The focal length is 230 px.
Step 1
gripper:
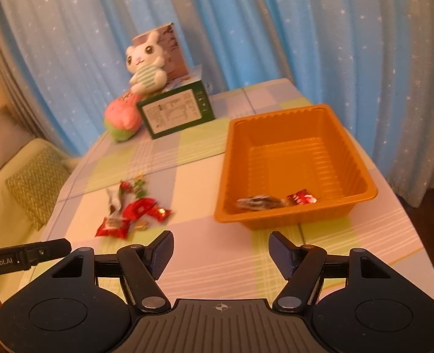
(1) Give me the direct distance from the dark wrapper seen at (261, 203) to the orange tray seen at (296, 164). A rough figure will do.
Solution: Roughly 7 in.
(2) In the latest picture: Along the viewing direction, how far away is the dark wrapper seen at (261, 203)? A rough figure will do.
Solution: 12 in.
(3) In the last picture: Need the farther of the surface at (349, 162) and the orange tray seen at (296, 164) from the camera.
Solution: I think the orange tray seen at (296, 164).
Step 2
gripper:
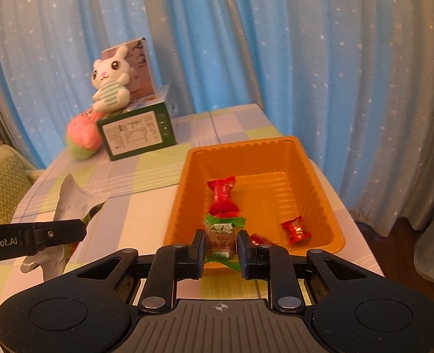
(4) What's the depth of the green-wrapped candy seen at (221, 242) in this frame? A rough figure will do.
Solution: 5 in.
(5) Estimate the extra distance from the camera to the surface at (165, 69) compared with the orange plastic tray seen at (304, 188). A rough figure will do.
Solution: 16 in, approximately.
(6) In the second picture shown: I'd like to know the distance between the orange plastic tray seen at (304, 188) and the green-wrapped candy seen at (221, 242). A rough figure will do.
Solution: 10 in or so.
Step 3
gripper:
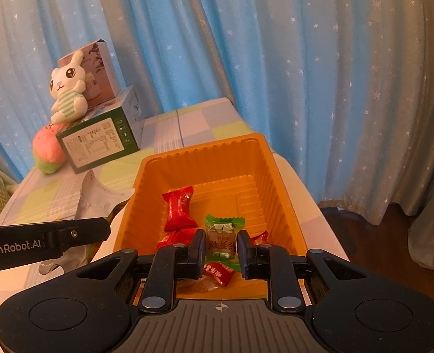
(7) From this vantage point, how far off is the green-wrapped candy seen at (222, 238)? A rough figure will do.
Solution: It's 5 in away.
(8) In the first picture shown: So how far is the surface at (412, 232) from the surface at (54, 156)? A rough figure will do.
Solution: About 66 in.
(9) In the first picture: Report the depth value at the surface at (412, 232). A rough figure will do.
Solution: Roughly 9 in from the viewpoint.
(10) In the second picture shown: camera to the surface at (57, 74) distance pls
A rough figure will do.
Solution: The camera is 35 in from the surface at (57, 74).
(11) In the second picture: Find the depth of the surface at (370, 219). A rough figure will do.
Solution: 43 in.
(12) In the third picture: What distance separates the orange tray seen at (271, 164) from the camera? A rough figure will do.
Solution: That's 12 in.
